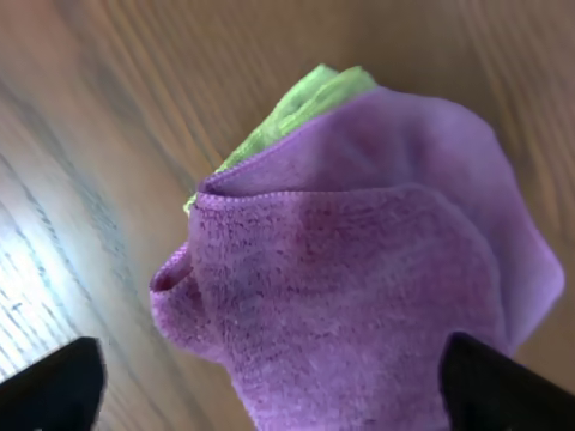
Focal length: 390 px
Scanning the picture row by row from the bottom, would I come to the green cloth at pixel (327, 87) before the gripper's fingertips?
No.
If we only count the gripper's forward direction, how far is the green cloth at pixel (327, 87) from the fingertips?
Close to 12.2 cm.
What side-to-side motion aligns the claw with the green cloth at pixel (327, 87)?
3.0 cm to the right.
